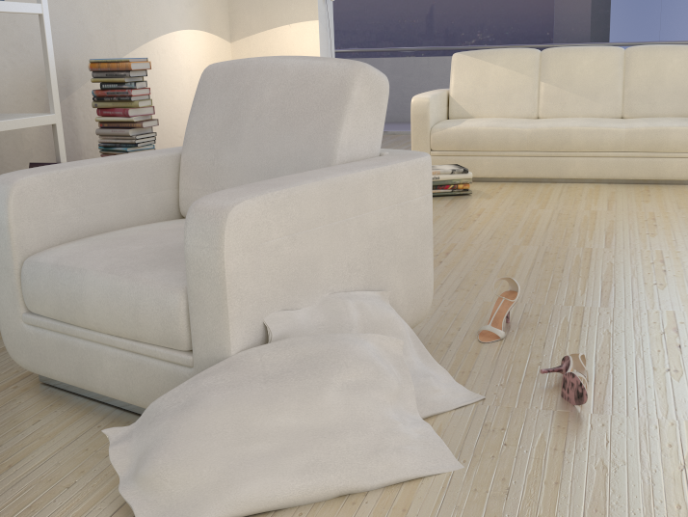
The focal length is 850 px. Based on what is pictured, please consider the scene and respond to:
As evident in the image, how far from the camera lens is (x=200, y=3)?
6079 millimetres

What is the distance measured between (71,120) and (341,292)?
3.08 m

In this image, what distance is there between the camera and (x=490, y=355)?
2.47 meters

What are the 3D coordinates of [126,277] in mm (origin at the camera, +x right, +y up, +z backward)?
(-511, -45, -2050)

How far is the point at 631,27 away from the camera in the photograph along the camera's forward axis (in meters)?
8.04

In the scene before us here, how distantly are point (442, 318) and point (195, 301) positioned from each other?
3.73ft

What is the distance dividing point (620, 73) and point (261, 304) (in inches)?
182

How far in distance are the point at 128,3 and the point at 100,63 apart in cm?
90

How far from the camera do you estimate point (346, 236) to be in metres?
2.15

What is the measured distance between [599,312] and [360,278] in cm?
102

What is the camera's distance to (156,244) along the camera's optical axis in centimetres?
226

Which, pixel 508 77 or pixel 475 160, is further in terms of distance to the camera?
pixel 508 77

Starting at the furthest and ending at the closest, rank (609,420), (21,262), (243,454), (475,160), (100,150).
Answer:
(475,160) → (100,150) → (21,262) → (609,420) → (243,454)

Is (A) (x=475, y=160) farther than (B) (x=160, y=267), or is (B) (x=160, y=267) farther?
(A) (x=475, y=160)

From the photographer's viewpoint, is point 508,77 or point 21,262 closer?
point 21,262

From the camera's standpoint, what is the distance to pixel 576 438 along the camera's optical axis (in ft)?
6.31

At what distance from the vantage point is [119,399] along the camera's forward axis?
216cm

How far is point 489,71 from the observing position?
6.06 m

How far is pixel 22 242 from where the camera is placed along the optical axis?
7.62 ft

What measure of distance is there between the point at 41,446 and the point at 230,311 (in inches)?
23.0

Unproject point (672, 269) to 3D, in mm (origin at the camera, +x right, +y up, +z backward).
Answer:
(1300, -44, -3316)

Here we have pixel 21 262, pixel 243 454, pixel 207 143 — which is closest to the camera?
pixel 243 454

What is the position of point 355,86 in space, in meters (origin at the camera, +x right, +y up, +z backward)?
(0.03, 0.47, -2.35)
